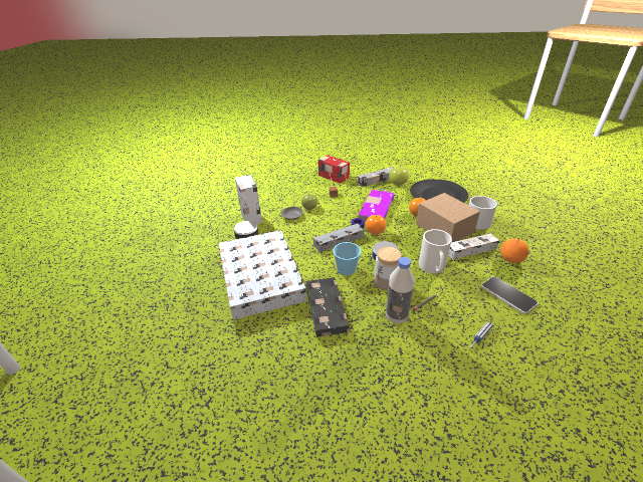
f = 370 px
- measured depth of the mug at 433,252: 3.6 feet
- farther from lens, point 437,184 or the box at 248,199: point 437,184
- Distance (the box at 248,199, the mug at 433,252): 2.2 feet
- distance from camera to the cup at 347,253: 3.9 feet
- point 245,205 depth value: 4.4 feet
